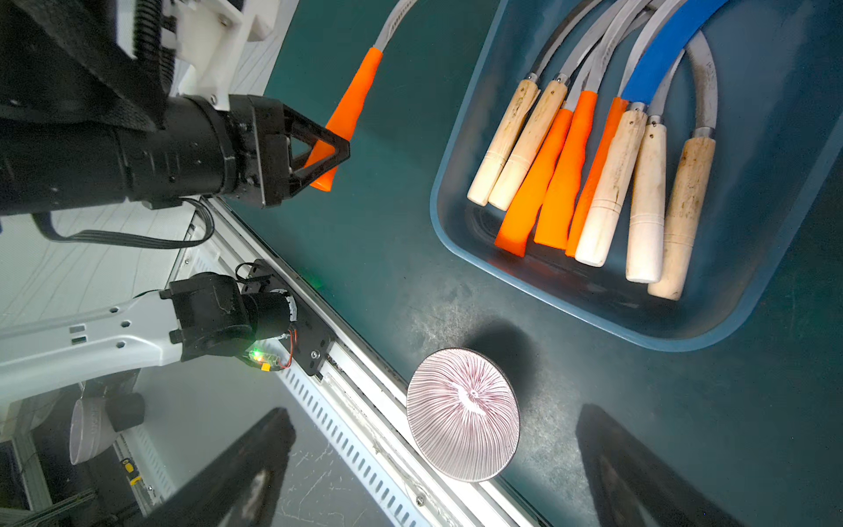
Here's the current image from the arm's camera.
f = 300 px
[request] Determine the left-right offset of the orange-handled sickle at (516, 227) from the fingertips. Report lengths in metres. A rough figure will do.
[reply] 0.09 m to the right
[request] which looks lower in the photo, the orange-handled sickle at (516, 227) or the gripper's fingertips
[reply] the gripper's fingertips
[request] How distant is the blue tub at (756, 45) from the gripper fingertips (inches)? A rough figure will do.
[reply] 15 in
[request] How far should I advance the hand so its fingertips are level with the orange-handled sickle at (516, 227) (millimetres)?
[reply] 220 mm
